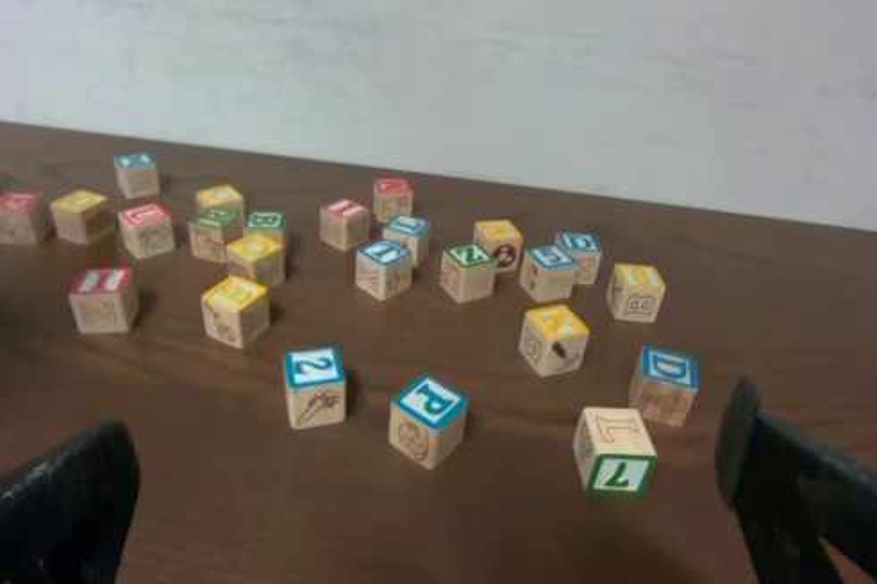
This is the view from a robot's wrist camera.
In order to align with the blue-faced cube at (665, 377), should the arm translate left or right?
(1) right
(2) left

(1) right

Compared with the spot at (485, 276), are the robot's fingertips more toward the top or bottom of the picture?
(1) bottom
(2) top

(1) bottom

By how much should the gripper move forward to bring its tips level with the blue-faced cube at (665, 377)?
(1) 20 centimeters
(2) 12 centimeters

(1) 20 centimeters

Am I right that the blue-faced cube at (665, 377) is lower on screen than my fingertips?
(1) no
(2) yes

(1) no

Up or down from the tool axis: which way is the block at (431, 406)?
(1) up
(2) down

(2) down

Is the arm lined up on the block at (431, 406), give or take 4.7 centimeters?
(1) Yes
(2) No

(2) No

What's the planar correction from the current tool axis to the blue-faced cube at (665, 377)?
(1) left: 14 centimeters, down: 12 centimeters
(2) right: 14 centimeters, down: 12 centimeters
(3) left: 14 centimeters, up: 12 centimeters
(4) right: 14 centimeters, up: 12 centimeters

(2) right: 14 centimeters, down: 12 centimeters

